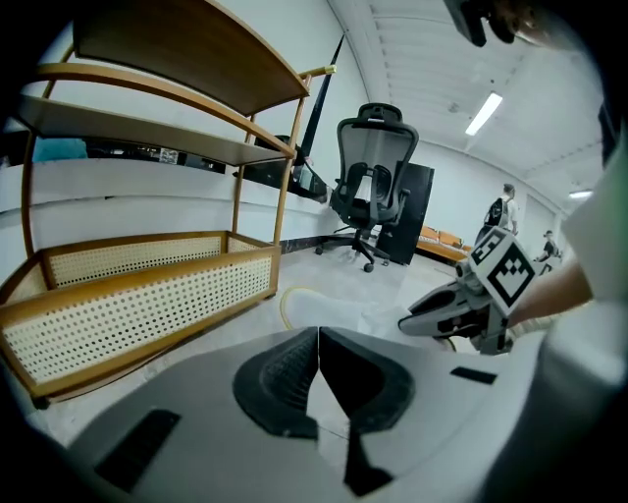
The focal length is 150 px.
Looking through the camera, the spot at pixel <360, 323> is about 0.206 meters away.
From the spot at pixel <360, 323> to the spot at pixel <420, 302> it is 0.103 meters.
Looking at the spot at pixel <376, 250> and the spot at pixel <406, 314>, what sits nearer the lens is the spot at pixel <406, 314>.
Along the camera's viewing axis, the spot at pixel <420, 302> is 0.198 meters out.
